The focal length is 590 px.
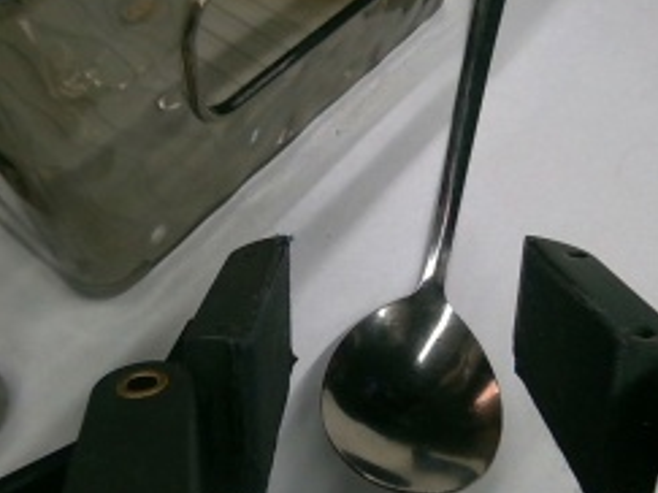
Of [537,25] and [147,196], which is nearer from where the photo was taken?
[147,196]

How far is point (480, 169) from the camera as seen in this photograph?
16.1 centimetres

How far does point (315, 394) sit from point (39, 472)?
68 millimetres

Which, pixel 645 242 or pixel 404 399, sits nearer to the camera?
pixel 404 399

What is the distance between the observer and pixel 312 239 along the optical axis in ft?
0.475

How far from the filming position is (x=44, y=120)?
0.282ft

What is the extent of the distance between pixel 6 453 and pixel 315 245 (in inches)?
3.02

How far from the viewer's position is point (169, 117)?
0.108 metres

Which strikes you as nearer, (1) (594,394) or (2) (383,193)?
(1) (594,394)

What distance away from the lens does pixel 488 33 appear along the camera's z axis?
0.190 m

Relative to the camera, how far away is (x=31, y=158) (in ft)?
0.299

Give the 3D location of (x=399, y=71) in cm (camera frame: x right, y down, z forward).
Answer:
(2.2, -5.3, 17.8)

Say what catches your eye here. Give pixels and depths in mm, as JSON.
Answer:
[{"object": "shiny steel spoon", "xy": [412, 380], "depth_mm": 106}]

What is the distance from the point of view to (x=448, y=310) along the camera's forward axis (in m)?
0.134

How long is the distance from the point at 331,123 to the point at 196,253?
5.4cm

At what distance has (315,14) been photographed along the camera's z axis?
0.186m

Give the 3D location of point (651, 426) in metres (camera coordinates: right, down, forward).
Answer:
(0.038, 0.021, 0.067)
